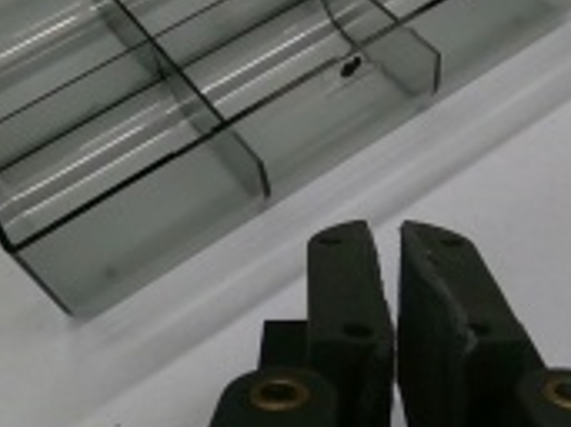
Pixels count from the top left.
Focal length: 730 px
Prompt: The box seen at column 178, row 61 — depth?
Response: 9.5 inches

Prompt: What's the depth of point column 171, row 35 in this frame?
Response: 10.0 inches

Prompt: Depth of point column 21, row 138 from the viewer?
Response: 8.6 inches

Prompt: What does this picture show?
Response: Two black gripper fingers point towards a see-through compartmented container resting on a white surface.

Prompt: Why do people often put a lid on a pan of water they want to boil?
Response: The lid traps heat, so the water boils sooner.

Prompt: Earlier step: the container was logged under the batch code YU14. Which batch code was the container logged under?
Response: Batch code YU14

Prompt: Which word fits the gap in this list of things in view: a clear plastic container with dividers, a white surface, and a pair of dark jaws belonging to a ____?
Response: Gripper

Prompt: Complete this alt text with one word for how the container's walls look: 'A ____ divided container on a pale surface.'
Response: Transparent

